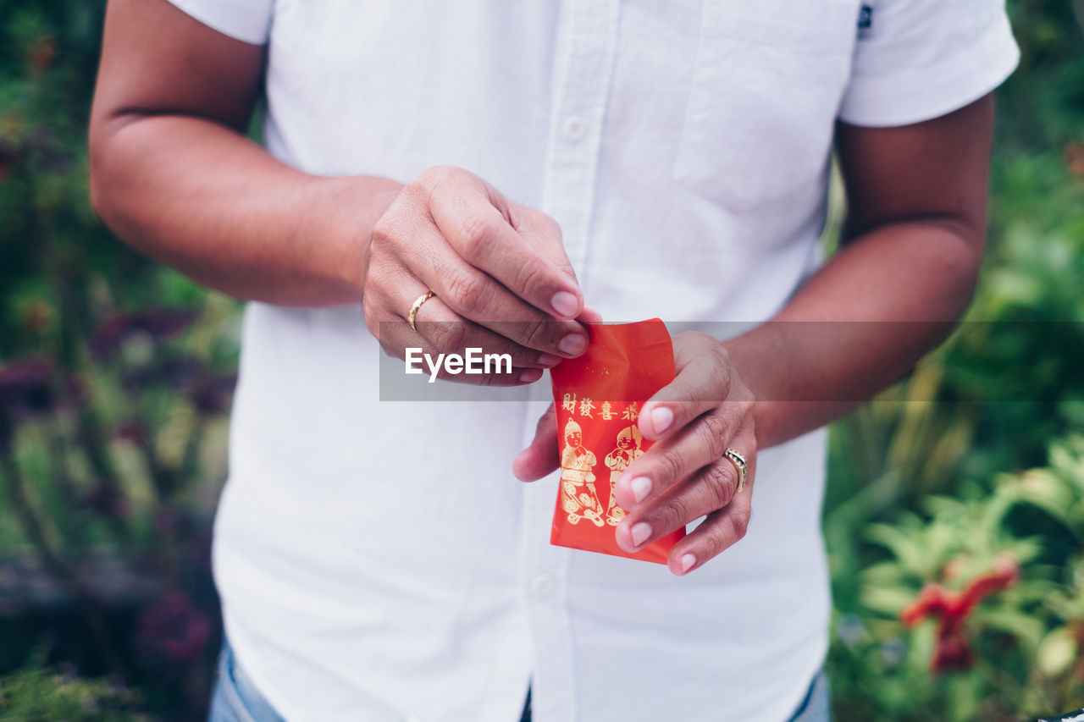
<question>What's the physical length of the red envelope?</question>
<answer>Approximately 105 millimeters.</answer>
